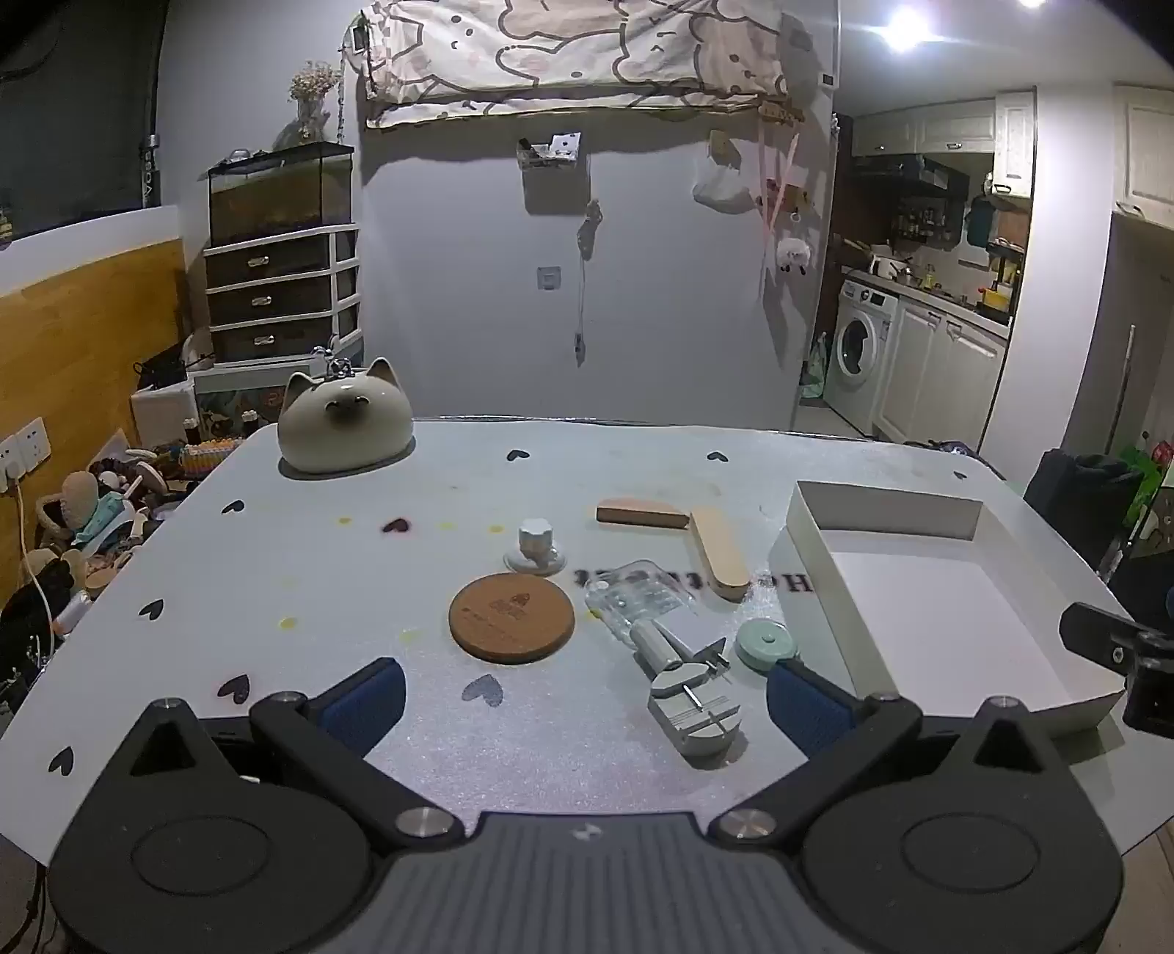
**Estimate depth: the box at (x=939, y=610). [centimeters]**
44.6cm

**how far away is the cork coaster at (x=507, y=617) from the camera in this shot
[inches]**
16.4in

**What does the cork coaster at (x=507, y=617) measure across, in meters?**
0.097m

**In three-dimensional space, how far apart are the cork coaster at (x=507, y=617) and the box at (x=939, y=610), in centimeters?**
40.2cm

